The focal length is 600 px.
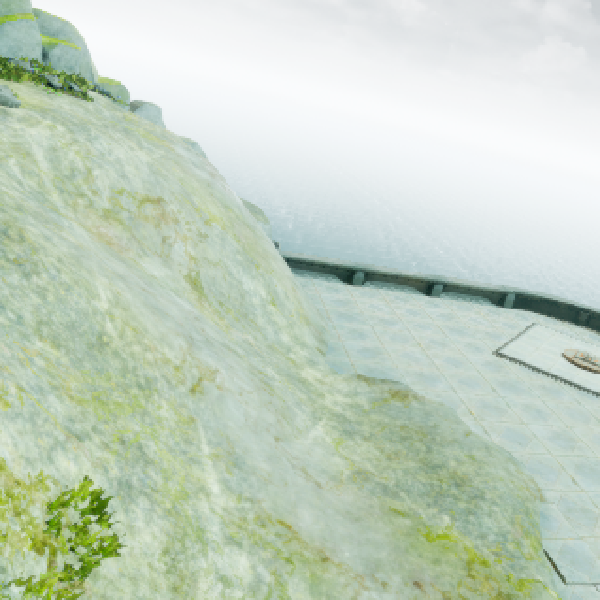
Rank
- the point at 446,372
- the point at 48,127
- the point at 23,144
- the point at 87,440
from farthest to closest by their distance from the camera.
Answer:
the point at 446,372 > the point at 48,127 > the point at 23,144 > the point at 87,440

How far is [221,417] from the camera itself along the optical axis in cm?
1094

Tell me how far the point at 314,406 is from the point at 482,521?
4386 millimetres

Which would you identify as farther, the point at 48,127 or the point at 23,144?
the point at 48,127

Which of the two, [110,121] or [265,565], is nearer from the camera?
[265,565]

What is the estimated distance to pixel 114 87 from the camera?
86.8 feet

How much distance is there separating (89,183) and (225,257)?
416 cm

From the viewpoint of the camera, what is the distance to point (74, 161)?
14713mm

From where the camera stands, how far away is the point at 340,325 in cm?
2104

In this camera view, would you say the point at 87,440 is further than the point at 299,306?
No

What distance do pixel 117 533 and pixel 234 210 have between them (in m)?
13.8

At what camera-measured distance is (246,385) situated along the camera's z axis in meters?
12.2

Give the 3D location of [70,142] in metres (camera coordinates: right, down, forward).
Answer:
(-5.30, -3.79, 15.01)

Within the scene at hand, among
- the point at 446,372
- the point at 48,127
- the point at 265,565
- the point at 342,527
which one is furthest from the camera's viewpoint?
the point at 446,372

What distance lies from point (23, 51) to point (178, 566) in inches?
796

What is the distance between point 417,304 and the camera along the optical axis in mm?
25050

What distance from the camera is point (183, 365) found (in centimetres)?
1103

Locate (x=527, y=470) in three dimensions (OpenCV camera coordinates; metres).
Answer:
(5.46, 4.04, 13.97)

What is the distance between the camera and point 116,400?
9160 mm

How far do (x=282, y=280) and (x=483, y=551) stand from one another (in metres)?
10.8

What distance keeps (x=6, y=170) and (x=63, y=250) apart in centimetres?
341

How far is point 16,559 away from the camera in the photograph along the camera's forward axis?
6.69m

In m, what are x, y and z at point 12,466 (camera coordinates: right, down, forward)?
(-2.99, 1.75, 7.04)
